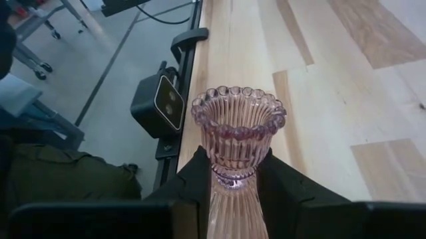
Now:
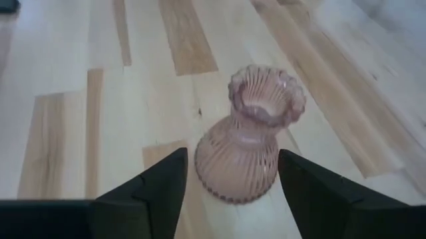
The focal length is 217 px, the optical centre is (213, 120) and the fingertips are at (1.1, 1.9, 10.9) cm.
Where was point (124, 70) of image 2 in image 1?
[307, 69]
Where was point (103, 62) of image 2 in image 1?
[285, 64]
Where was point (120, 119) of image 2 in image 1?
[317, 117]
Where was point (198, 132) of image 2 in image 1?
[424, 130]
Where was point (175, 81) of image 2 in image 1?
[373, 75]
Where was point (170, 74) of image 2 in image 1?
[364, 69]
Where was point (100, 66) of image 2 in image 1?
[283, 68]
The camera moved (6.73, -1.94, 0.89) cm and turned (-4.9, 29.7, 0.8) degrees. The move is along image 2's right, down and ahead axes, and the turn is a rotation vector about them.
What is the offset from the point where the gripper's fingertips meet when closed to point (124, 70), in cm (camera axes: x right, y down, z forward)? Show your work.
Match in image 1: (307, 69)
Lens distortion: small
Corrected for the turn = (307, 69) rotated by (4.9, -29.7, -0.8) degrees = (189, 53)
Shift in x = 189 - 124 = 65 px
Pixels from centre = 189 - 213 = -24 px
Depth = (focal length * move right - pixels from centre * move ahead) / shift = (217 * 6.73 - (-24) * 0.89) / 65 = (1460.41 - (-21.36)) / 65 = 1481.77 / 65 = 22.8 cm
Right of the camera = (x - centre x) * depth / focal length = (124 - 213) * 22.8 / 217 = -9.4 cm
Down from the camera = (y - centre y) * depth / focal length = (70 - 120) * 22.8 / 217 = -5.3 cm
Offset = (right, down, depth) - fingertips = (-9.4, -5.3, 22.8) - (1.1, 1.9, 10.9) = (-10.5, -7.2, 11.9) cm
Between the fingers? no
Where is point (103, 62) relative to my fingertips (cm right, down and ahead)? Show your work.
Match in image 1: (285, 64)
Lens distortion: small
Corrected for the turn = (285, 64) rotated by (4.9, -29.7, -0.8) degrees = (169, 45)
Shift in x = 169 - 103 = 66 px
Pixels from centre = 169 - 213 = -44 px
Depth = (focal length * move right - pixels from centre * move ahead) / shift = (217 * 6.73 - (-44) * 0.89) / 66 = (1460.41 - (-39.16)) / 66 = 1499.57 / 66 = 22.7 cm
Right of the camera = (x - centre x) * depth / focal length = (103 - 213) * 22.7 / 217 = -11.5 cm
Down from the camera = (y - centre y) * depth / focal length = (62 - 120) * 22.7 / 217 = -6.1 cm
Offset = (right, down, depth) - fingertips = (-11.5, -6.1, 22.7) - (1.1, 1.9, 10.9) = (-12.6, -8.0, 11.8) cm
Between the fingers? no
